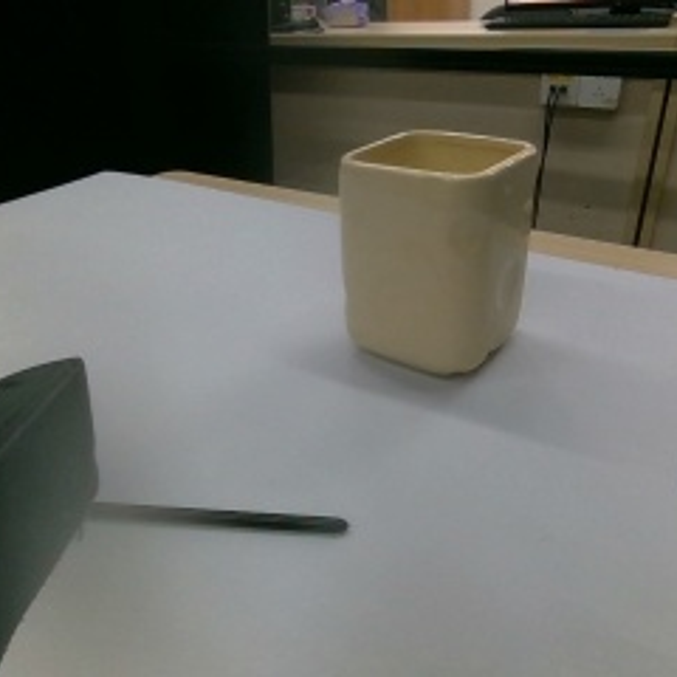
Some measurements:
[request] Can you tell how far the cup at x=438, y=187 is from the camera?
[reply] 27.1cm.
[request] I'm about to grab the cup at x=438, y=187. How wide is it?
[reply] About 9.7cm across.
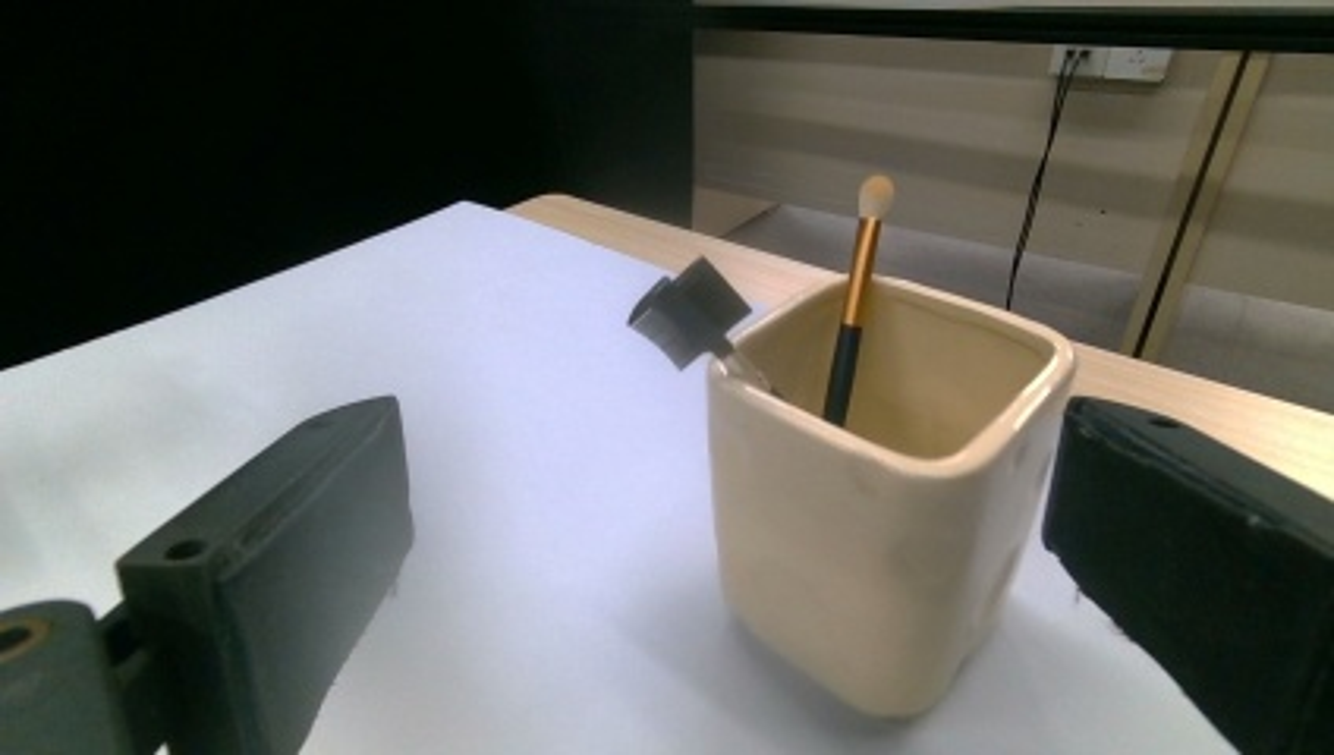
[request] Can you tell how far the cup at x=876, y=511 is from the camera?
[reply] 16.2cm.
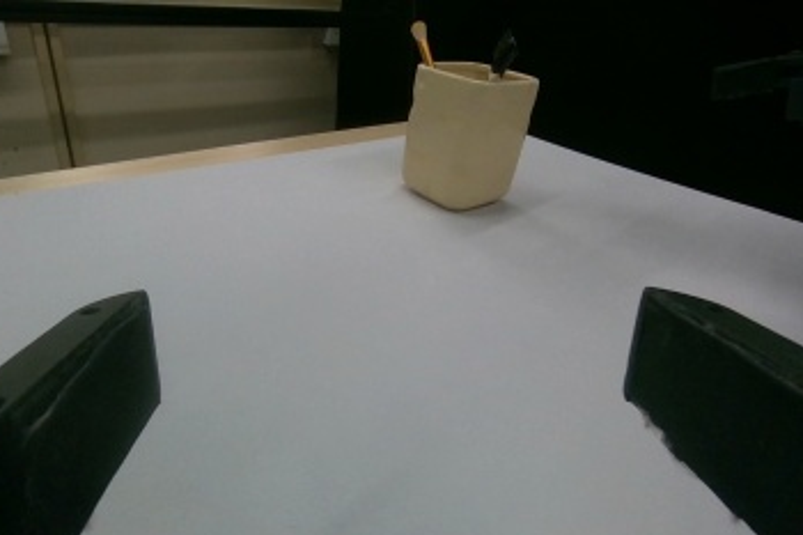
[request] Can you tell how far the cup at x=471, y=109 is from the camera?
[reply] 38.5cm.
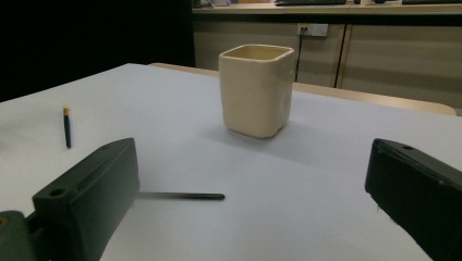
[request] Can you tell how far the cup at x=255, y=65 is from the camera?
[reply] 27.1cm.
